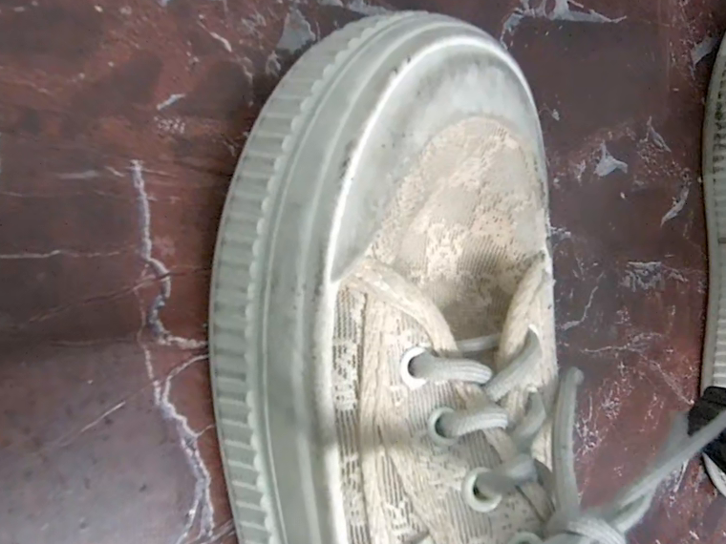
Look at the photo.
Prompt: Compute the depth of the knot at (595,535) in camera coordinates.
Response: around 135 millimeters

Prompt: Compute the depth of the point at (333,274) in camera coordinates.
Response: around 142 millimeters

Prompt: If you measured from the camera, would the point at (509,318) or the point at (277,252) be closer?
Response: the point at (277,252)

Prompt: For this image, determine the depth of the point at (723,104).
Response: around 332 millimeters

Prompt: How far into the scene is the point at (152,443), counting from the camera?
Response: around 162 millimeters

